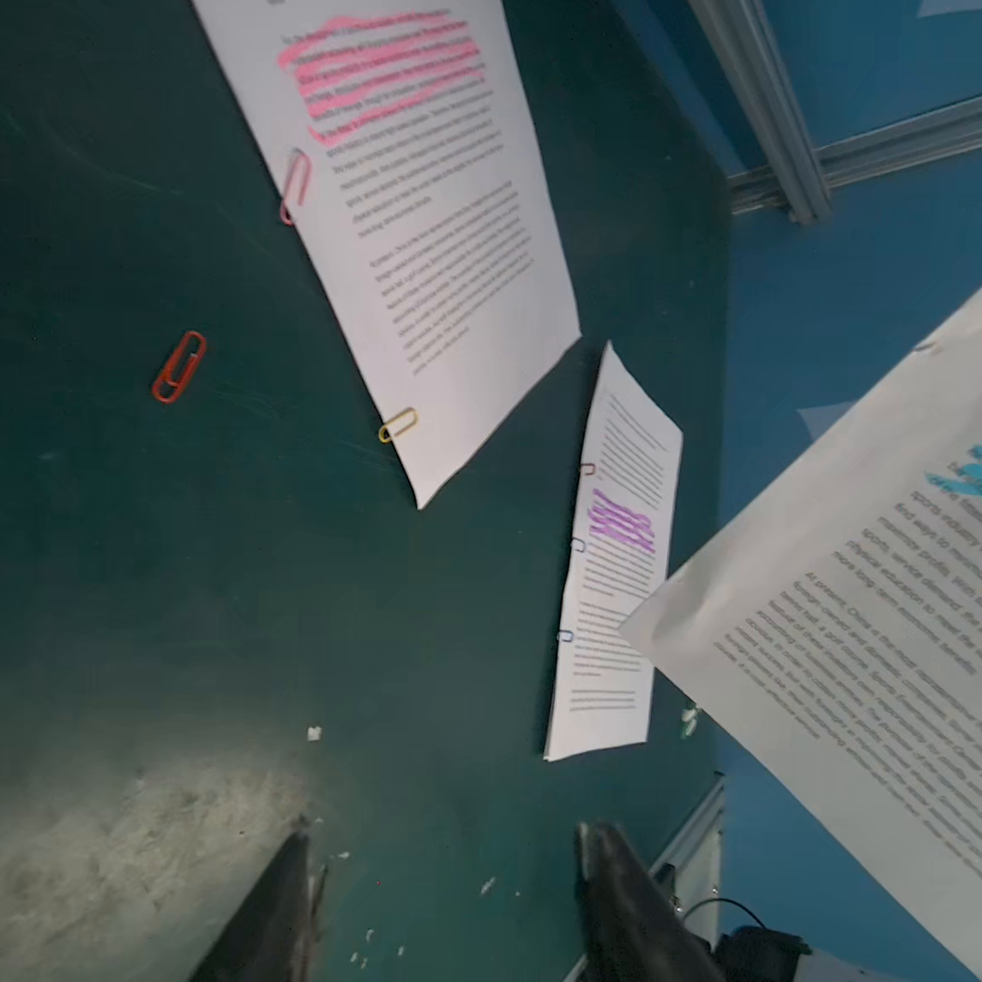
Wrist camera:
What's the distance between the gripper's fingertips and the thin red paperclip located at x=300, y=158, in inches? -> roughly 9.5in
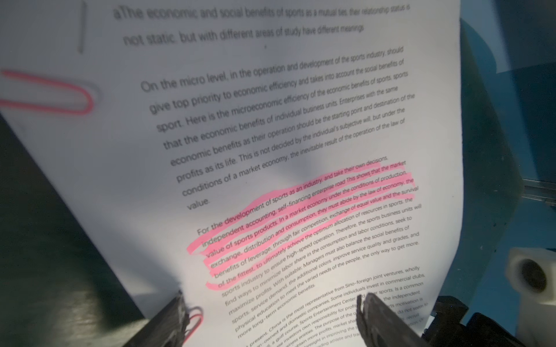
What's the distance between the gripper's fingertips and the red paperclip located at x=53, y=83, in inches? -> roughly 4.3in
